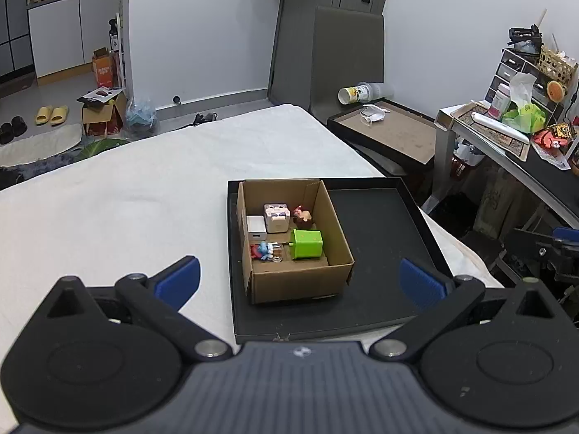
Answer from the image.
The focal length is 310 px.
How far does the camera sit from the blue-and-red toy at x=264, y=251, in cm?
~52.9 centimeters
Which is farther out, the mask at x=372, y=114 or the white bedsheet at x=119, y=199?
The mask
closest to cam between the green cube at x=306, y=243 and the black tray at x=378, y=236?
The green cube
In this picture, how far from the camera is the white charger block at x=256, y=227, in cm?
~56.0 centimeters
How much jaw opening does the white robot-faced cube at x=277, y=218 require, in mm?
~46 millimeters
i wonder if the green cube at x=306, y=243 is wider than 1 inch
Yes
